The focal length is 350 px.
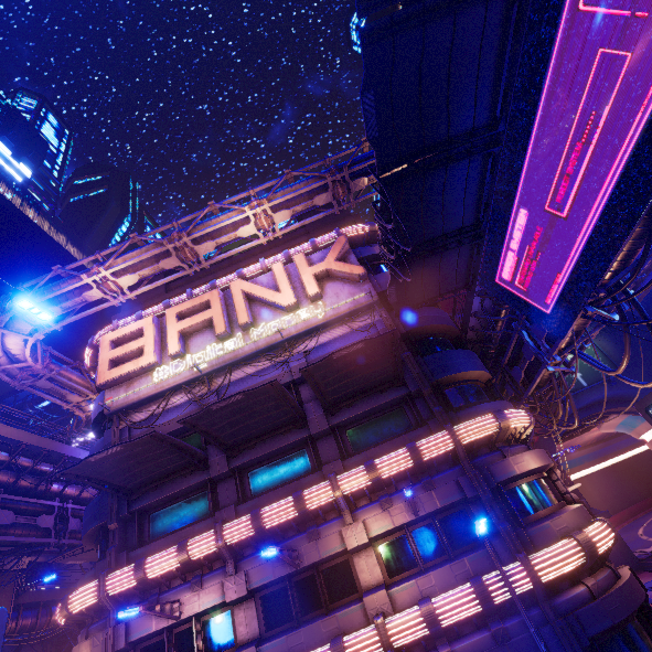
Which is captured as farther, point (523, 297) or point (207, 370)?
point (207, 370)

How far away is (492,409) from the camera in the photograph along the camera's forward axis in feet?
51.8

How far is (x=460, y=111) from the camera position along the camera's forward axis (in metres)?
10.8

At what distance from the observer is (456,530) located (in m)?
13.9

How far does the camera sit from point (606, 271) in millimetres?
11332

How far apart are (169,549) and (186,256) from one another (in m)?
15.2

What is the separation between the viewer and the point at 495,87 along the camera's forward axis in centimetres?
1037

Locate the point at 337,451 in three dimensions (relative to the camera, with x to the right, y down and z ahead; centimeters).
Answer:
(51, 570, 1624)

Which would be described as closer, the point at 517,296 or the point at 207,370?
the point at 517,296

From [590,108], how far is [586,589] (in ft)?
48.4

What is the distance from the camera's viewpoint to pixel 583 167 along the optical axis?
9727mm

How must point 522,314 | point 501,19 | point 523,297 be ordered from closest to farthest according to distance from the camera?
1. point 501,19
2. point 523,297
3. point 522,314

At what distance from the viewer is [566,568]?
38.5ft

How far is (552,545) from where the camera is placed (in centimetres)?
1247

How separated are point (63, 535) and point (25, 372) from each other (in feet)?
37.2

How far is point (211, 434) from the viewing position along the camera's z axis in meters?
15.3

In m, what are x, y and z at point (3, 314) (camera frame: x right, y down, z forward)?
(-18.32, -0.65, 20.18)

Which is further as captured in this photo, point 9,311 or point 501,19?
point 9,311

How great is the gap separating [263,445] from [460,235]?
1289 centimetres

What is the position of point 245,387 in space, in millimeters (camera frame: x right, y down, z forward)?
(-4211, 3215, 18647)

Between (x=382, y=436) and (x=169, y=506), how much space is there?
416 inches

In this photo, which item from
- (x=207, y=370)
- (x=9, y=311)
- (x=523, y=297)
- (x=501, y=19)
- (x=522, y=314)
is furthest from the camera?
(x=9, y=311)

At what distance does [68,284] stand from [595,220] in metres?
25.1
